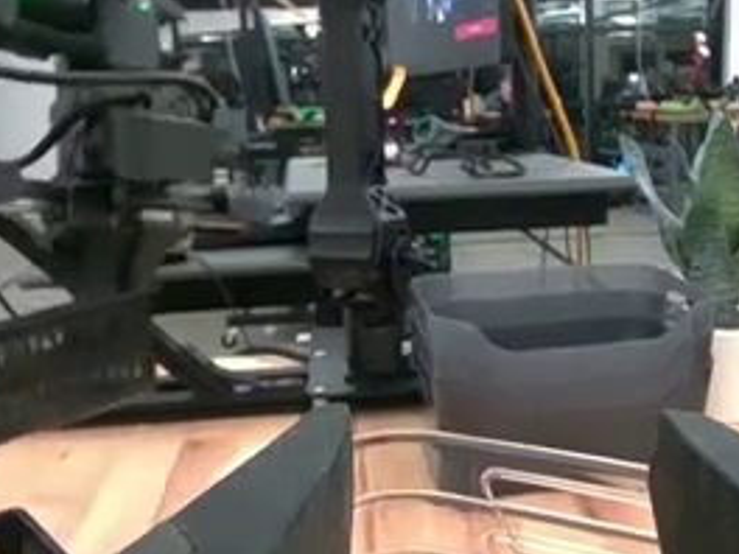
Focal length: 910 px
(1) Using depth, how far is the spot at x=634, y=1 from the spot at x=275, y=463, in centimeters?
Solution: Looks like 567.0 centimeters.
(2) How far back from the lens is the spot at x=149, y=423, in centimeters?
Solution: That's 78.8 centimeters.
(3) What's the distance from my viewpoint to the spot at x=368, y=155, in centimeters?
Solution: Looks like 75.3 centimeters.
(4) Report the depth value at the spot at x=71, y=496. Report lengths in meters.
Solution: Depth: 0.652 meters.
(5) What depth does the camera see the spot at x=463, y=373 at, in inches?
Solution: About 24.5 inches from the camera.
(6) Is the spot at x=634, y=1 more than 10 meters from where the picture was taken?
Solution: No.
